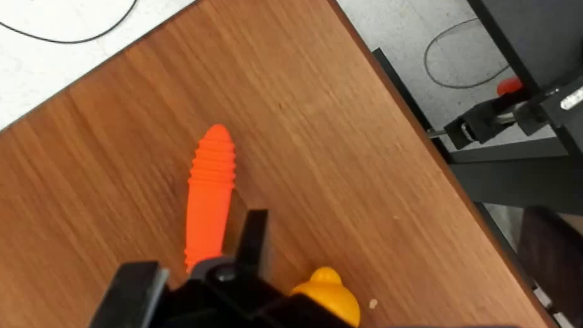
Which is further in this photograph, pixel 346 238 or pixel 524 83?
pixel 524 83

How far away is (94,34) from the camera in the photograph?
3.973 ft

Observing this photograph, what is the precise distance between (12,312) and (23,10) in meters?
1.185

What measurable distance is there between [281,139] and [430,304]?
12.4cm

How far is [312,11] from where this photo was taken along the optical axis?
26.1 centimetres

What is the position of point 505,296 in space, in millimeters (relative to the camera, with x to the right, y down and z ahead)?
(119, 74, 252)

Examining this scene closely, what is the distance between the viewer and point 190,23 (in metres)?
0.264

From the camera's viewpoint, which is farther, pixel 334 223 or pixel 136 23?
pixel 136 23

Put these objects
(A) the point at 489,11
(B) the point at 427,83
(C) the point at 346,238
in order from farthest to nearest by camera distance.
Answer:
(B) the point at 427,83 > (A) the point at 489,11 > (C) the point at 346,238

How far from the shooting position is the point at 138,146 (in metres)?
0.262

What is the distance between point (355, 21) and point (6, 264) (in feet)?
3.409

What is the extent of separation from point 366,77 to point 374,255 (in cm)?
9.9

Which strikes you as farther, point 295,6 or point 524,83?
point 524,83

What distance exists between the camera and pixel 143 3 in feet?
3.955

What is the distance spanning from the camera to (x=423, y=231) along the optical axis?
0.254 m

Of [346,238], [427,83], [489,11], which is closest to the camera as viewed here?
[346,238]

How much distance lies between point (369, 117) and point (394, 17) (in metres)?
0.983

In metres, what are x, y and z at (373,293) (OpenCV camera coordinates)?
(0.045, 0.072, 0.254)

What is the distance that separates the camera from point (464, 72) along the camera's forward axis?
45.11 inches

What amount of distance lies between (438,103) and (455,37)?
173 mm

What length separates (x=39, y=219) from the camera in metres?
0.262

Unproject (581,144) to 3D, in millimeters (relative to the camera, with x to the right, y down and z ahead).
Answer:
(186, -12, 288)

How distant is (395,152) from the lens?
0.841 feet
